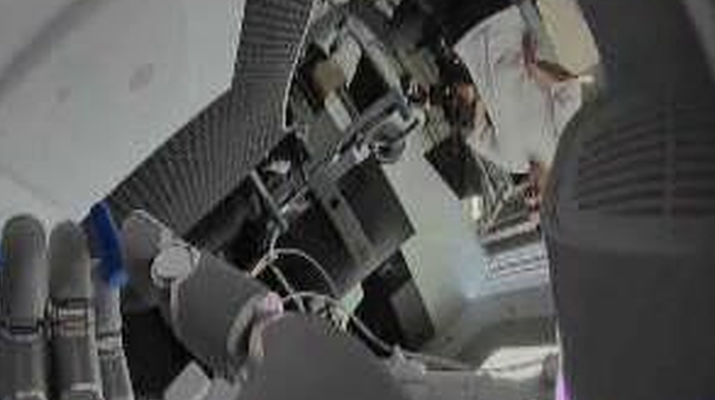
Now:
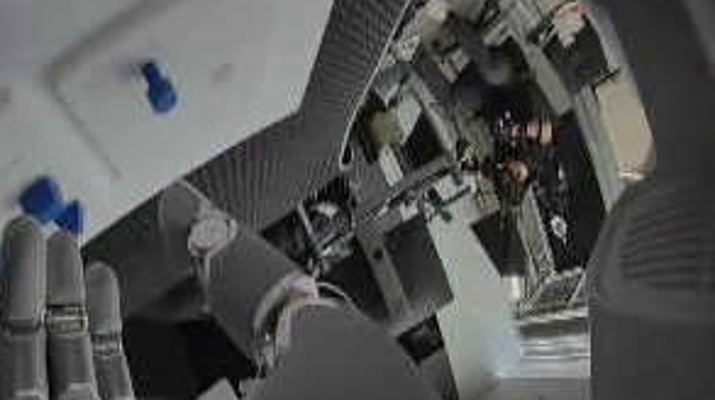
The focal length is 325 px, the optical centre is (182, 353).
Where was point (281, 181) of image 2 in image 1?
[226, 159]
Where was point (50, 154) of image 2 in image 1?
out of view
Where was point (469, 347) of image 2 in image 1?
[436, 274]
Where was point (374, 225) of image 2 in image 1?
[328, 174]
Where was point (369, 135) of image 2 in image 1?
[312, 85]
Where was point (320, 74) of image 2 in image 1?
[248, 48]
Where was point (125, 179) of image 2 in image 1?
[62, 204]
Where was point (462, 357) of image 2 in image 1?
[430, 284]
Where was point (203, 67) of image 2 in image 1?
[121, 75]
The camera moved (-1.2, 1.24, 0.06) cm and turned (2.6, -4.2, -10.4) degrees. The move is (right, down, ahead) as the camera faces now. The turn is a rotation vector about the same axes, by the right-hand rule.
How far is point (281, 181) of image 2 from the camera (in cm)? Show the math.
Match in image 1: (226, 159)
Lens distortion: too large to triangulate
Depth ≈ 42.5 cm
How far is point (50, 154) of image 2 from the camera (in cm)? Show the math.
Match in image 1: out of view, so can't triangulate
Depth ≈ 15.6 cm
